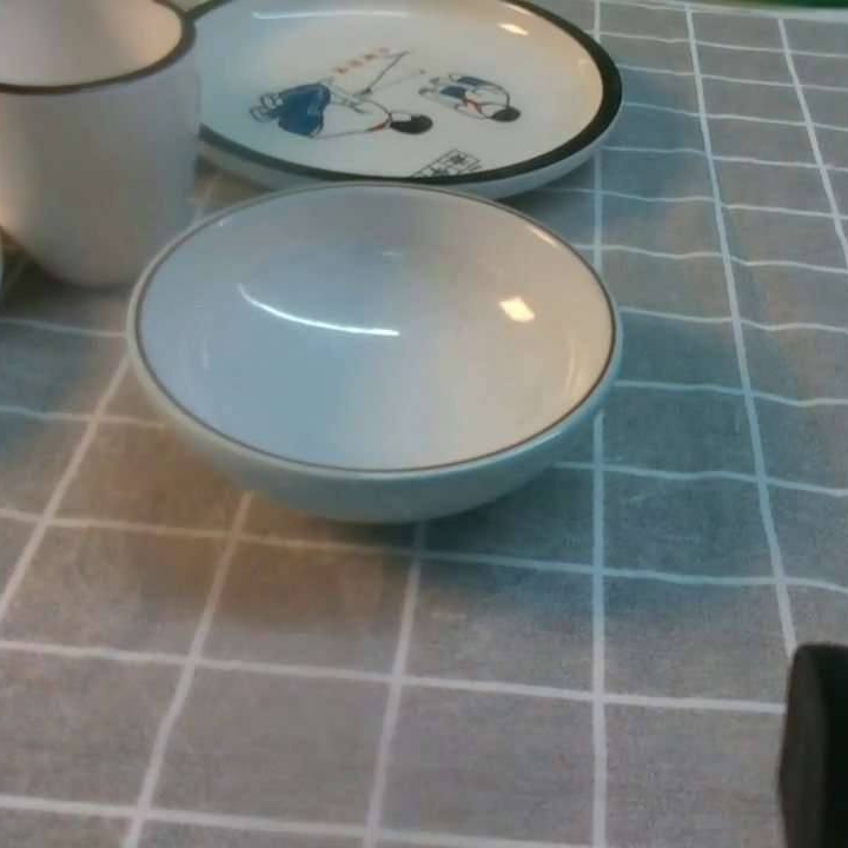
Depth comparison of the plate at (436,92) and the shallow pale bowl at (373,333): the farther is the plate.
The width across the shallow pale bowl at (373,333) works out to twelve centimetres.
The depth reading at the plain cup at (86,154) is thirty centimetres.
